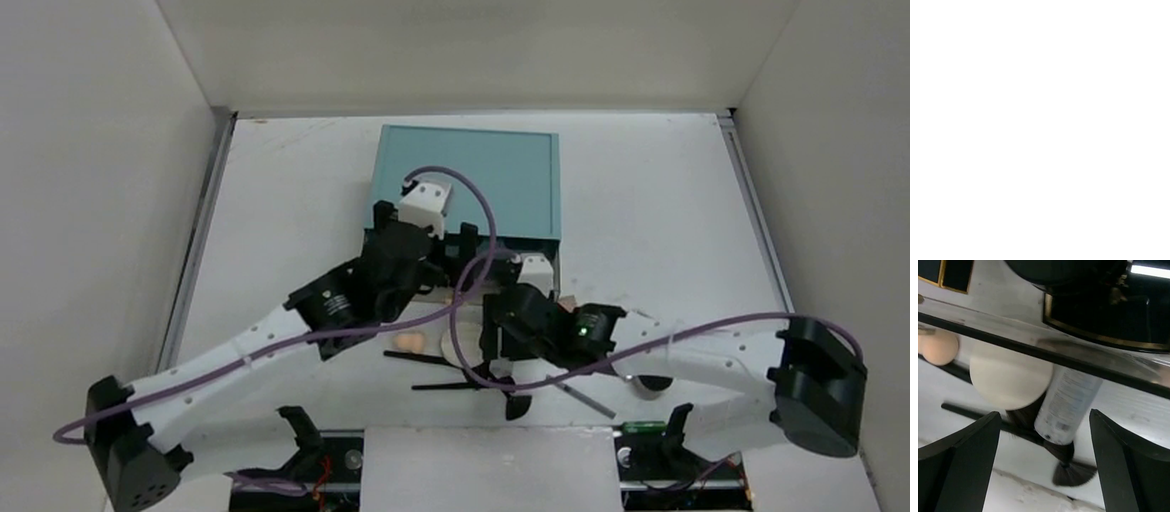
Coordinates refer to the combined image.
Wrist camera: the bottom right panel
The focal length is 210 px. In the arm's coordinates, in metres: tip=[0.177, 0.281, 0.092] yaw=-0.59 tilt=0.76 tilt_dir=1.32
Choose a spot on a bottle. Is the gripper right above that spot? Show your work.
Bottle: at (1067, 401)
Spot straight below the gripper: (1059, 401)
Error right in the picture ≈ 0.007 m
Error up in the picture ≈ 0.001 m
Picture right, in the arm's axes = (cos(yaw), sin(yaw)) = (cos(-0.59), sin(-0.59)) = (0.831, -0.556)
Picture up, in the arm's axes = (-sin(yaw), cos(yaw)) = (0.556, 0.831)
Move = error right · picture right + error up · picture up = 0.007 · (0.831, -0.556) + 0.001 · (0.556, 0.831) = (0.006, -0.003) m
Goal = tip + move = (0.177, 0.281) + (0.006, -0.003) = (0.183, 0.278) m
Length of the move = √(0.006² + (-0.003)²) = 0.007 m
Lined up (within 0.02 m)? 0.007 < 0.02, so yes
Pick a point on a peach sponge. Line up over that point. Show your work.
Peach sponge: at (935, 346)
Spot straight below the gripper: (1059, 401)
Error right in the picture ≈ -0.130 m
Error up in the picture ≈ 0.052 m
Picture right, in the arm's axes = (cos(yaw), sin(yaw)) = (cos(-0.59), sin(-0.59)) = (0.831, -0.556)
Picture up, in the arm's axes = (-sin(yaw), cos(yaw)) = (0.556, 0.831)
Move = error right · picture right + error up · picture up = -0.130 · (0.831, -0.556) + 0.052 · (0.556, 0.831) = (-0.079, 0.115) m
Goal = tip + move = (0.177, 0.281) + (-0.079, 0.115) = (0.098, 0.396) m
Length of the move = √((-0.079)² + 0.115²) = 0.140 m
Lined up already (within 0.02 m)? 0.140 ≥ 0.02, so no
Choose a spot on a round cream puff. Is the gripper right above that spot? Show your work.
Round cream puff: at (1006, 378)
Spot straight below the gripper: (1059, 401)
Error right in the picture ≈ -0.057 m
Error up in the picture ≈ 0.019 m
Picture right, in the arm's axes = (cos(yaw), sin(yaw)) = (cos(-0.59), sin(-0.59)) = (0.831, -0.556)
Picture up, in the arm's axes = (-sin(yaw), cos(yaw)) = (0.556, 0.831)
Move = error right · picture right + error up · picture up = -0.057 · (0.831, -0.556) + 0.019 · (0.556, 0.831) = (-0.037, 0.047) m
Goal = tip + move = (0.177, 0.281) + (-0.037, 0.047) = (0.140, 0.328) m
Length of the move = √((-0.037)² + 0.047²) = 0.060 m
Lined up (within 0.02 m)? 0.060 ≥ 0.02, so no
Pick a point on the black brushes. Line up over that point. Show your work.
Black brushes: at (1069, 472)
Spot straight below the gripper: (1059, 401)
Error right in the picture ≈ 0.002 m
Error up in the picture ≈ -0.089 m
Picture right, in the arm's axes = (cos(yaw), sin(yaw)) = (cos(-0.59), sin(-0.59)) = (0.831, -0.556)
Picture up, in the arm's axes = (-sin(yaw), cos(yaw)) = (0.556, 0.831)
Move = error right · picture right + error up · picture up = 0.002 · (0.831, -0.556) + (-0.089) · (0.556, 0.831) = (-0.048, -0.075) m
Goal = tip + move = (0.177, 0.281) + (-0.048, -0.075) = (0.129, 0.206) m
Length of the move = √((-0.048)² + (-0.075)²) = 0.089 m
Lined up already (within 0.02 m)? 0.089 ≥ 0.02, so no
